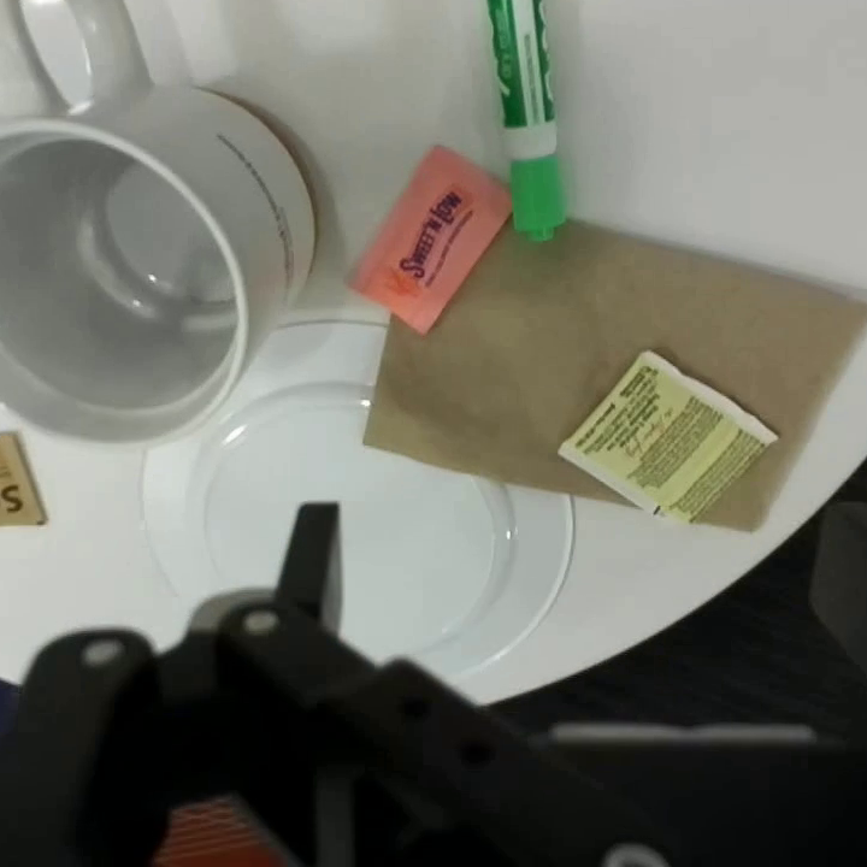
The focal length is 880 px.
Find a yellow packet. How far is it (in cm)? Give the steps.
Location: (668, 437)
Endpoints: (622, 495), (713, 390)
Span in pixels = √((713 − 622)² + (495 − 390)²) = 139 px
True span ≈ 5.5 cm
Distance = focal length × true span ÷ span in pixels = 880 × 5.5 ÷ 139 = 34.8 cm
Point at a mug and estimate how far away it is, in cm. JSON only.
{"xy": [265, 199], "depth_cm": 24.6}
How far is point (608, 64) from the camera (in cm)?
29.0
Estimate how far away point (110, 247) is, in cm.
31.3
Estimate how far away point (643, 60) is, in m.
0.29
